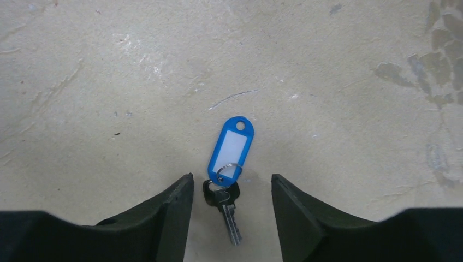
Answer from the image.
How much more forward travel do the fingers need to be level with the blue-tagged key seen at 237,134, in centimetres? I'd say 2.8 centimetres.
